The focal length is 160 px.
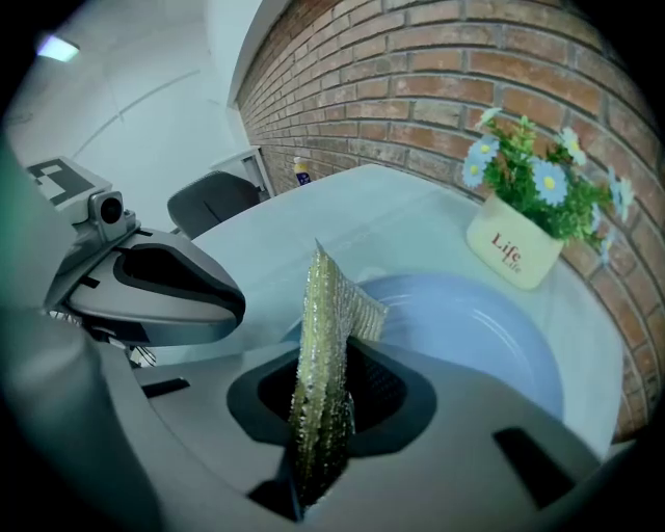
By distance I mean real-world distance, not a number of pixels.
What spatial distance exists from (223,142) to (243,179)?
2.074 metres

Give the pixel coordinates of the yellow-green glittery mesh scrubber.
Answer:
(317, 311)

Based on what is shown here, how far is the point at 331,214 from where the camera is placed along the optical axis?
0.255 m

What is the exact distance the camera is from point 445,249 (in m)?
0.178

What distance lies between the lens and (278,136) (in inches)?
34.34

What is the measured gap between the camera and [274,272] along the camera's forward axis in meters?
0.187

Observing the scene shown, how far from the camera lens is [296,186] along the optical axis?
107.6 cm

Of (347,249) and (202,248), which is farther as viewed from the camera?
(202,248)

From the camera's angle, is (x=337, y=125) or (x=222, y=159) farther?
(x=222, y=159)

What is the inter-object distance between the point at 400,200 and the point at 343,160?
39.0 cm

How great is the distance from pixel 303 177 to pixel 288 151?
470 millimetres

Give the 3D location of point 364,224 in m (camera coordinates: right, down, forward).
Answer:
(0.044, -0.056, 0.227)

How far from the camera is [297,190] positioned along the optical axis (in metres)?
0.338

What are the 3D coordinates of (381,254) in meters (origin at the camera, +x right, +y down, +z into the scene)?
(0.058, -0.011, 0.185)

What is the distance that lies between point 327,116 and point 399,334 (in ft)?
2.250

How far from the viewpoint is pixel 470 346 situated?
9.8cm

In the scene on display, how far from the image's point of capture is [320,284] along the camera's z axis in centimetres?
8.8

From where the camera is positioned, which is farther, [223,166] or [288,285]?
[223,166]
